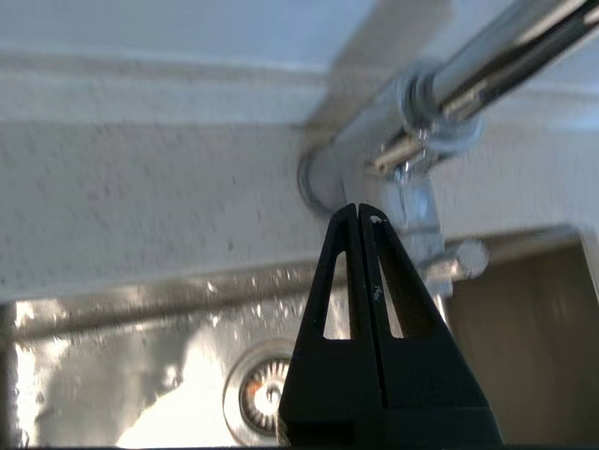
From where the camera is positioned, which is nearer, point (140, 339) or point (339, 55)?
point (339, 55)

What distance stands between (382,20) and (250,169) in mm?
116

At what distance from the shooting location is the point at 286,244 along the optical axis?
0.249m

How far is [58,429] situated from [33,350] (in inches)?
2.87

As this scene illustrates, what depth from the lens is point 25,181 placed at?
0.682 ft

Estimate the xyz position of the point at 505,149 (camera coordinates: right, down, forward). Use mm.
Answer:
(177, -64, 333)

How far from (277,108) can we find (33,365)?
0.322 meters

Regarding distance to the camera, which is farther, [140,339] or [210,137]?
[140,339]

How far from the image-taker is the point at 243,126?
10.08 inches

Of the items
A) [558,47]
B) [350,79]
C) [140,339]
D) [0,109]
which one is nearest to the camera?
[558,47]

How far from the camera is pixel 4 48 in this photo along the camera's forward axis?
7.82 inches

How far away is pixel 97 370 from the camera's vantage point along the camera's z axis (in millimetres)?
388

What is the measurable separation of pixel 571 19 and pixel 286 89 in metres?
0.168

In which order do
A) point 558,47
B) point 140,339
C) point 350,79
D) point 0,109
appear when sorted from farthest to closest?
point 140,339 → point 350,79 → point 0,109 → point 558,47

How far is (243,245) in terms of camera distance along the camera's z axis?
23.9cm

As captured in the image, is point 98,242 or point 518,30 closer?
point 518,30

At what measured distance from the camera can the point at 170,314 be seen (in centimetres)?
41.9

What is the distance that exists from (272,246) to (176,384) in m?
0.241

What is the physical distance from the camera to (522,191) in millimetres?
335

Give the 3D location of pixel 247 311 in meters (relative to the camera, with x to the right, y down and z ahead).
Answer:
(-0.055, 0.094, 0.442)

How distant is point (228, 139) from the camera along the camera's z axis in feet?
0.824

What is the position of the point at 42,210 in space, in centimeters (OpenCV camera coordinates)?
(-12.7, -0.7, 20.8)

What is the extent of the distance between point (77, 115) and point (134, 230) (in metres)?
0.068
